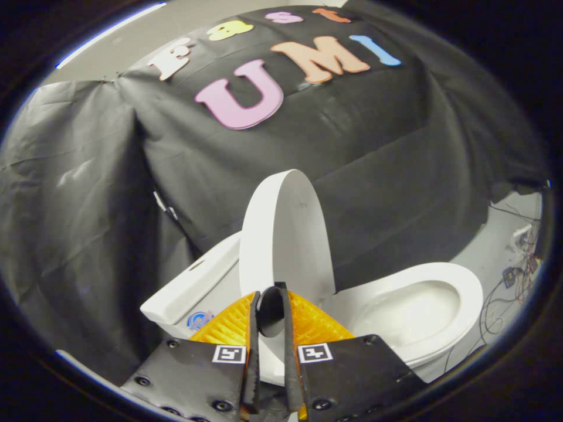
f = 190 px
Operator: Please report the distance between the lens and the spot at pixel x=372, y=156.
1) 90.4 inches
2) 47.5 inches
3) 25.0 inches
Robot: 3)
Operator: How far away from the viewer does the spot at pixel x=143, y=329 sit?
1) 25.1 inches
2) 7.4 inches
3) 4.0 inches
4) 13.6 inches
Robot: 4)
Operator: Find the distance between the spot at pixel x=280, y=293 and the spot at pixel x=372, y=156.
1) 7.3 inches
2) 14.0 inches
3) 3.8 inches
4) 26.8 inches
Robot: 4)
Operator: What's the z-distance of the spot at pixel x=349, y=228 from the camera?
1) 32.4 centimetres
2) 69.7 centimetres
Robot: 2)
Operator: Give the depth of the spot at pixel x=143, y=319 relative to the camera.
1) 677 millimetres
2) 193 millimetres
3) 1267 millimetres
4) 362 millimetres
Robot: 4)
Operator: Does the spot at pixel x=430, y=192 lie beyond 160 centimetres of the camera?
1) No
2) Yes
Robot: 1)
